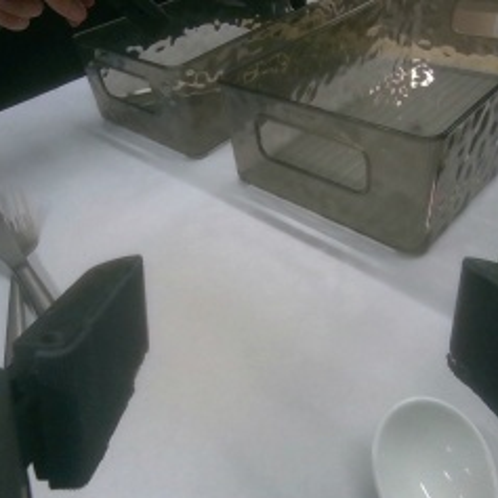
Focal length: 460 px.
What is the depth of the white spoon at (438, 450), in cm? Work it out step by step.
Real span ≈ 4.1 cm
Edges: (372, 450), (488, 450)
Apparent span = 488 - 372 = 116 px
Depth = focal length × real span / apparent span = 460 × 4.1 / 116 = 16.3 cm
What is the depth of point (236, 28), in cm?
53.1
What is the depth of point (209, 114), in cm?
35.7
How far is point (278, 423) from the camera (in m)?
0.20
